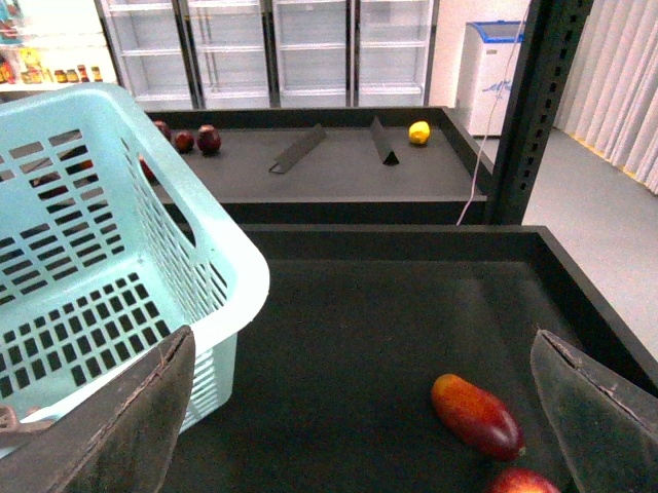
would 0.1 meters of forward travel leave the gripper short of the elongated orange-red fruit at (475, 415)
Yes or no?
Answer:
Yes
Is the elongated orange-red fruit at (475, 415) sitting left or right of the fingertips?
Answer:
right
Which vertical adjustment, up or down in the camera picture, aims the jaws straight at the elongated orange-red fruit at (475, 415)?
Answer:
down
